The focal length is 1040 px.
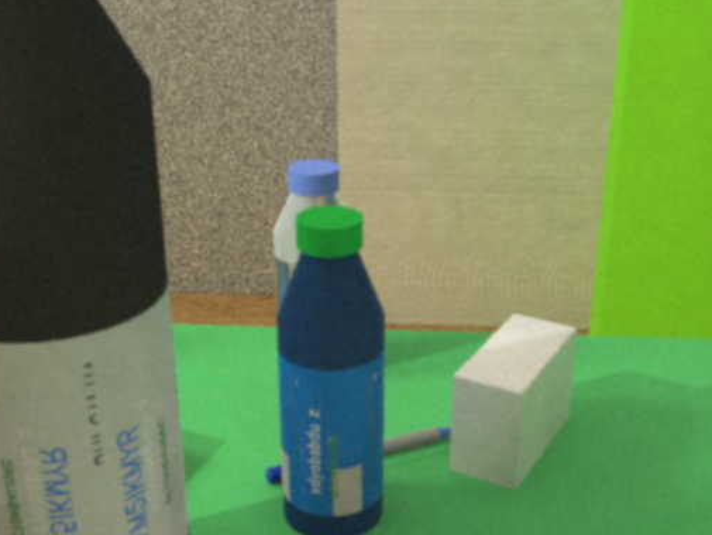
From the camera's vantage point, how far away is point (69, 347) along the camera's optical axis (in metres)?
0.362

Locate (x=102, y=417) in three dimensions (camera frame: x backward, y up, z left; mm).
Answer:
(-378, -54, 92)

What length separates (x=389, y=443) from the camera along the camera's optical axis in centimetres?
56.5

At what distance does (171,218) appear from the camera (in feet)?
8.757

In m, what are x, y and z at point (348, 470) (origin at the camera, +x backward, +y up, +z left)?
(-0.487, -0.095, 0.003)

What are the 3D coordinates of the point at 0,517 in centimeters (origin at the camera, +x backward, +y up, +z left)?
(-39.0, -9.3, 13.3)

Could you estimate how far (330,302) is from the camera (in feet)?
1.501

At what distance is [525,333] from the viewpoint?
1.883 ft

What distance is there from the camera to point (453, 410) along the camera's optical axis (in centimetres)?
54.0

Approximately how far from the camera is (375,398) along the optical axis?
0.483m

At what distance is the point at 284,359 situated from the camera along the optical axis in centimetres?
47.5

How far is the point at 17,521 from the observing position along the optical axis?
0.388m
